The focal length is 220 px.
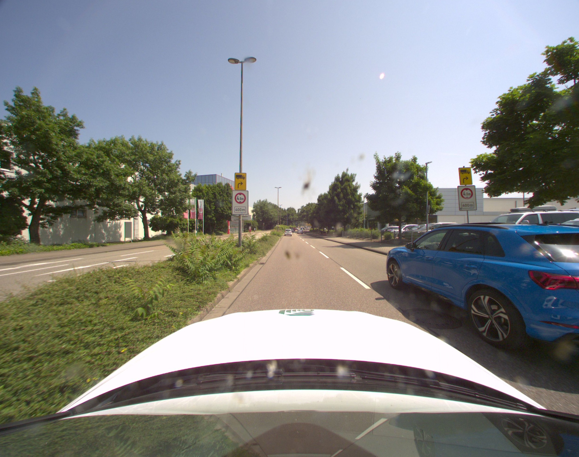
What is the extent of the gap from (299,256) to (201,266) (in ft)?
26.4

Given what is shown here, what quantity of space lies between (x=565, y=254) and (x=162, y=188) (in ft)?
106

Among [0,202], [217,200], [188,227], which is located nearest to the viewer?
[0,202]

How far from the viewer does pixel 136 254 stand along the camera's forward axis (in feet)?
47.3

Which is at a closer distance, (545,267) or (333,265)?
(545,267)

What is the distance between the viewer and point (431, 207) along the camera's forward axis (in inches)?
672

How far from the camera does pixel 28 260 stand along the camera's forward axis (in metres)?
12.0

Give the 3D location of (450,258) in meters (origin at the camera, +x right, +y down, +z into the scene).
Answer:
(2.59, 0.52, 3.58)

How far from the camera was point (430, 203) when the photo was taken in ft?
54.8

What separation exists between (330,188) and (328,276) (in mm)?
40951

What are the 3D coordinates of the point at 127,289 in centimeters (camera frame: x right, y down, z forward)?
(-230, 86, 301)

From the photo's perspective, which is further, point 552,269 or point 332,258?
point 332,258

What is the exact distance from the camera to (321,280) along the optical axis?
21.1 feet

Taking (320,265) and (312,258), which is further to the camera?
(312,258)

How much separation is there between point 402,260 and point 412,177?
15.2 m

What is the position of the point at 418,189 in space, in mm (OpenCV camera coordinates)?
(9636, -2898, 16713)

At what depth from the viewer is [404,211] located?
17011 mm

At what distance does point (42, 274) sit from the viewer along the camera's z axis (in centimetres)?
824

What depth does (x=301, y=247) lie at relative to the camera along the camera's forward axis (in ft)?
60.6

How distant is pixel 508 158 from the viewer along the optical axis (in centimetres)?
780

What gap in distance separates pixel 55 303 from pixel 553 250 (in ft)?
17.7

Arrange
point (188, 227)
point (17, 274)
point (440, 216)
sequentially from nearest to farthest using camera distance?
point (17, 274) < point (440, 216) < point (188, 227)

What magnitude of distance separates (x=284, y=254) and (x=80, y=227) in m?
33.8
